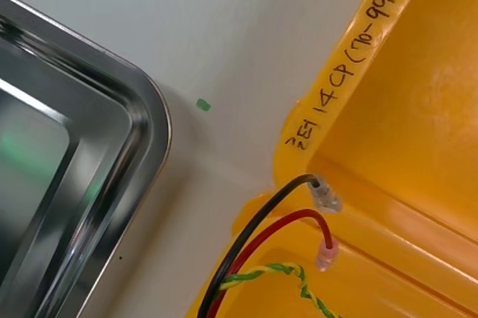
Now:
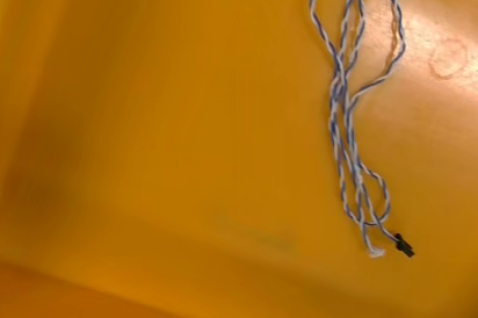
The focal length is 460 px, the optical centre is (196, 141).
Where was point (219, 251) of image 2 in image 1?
out of view
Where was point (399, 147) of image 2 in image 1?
out of view
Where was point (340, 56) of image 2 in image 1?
out of view
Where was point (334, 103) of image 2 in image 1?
out of view
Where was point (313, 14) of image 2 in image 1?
out of view
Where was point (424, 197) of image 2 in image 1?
out of view
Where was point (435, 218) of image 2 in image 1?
out of view
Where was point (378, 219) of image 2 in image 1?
out of view
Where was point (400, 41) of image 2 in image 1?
out of view
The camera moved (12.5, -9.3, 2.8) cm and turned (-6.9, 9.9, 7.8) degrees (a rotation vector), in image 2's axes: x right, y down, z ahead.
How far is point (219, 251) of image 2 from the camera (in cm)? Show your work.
Same point in image 1: out of view, so can't triangulate
Depth ≈ 24.5 cm
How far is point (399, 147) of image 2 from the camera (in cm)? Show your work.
Same point in image 1: out of view, so can't triangulate
Depth ≈ 23.2 cm
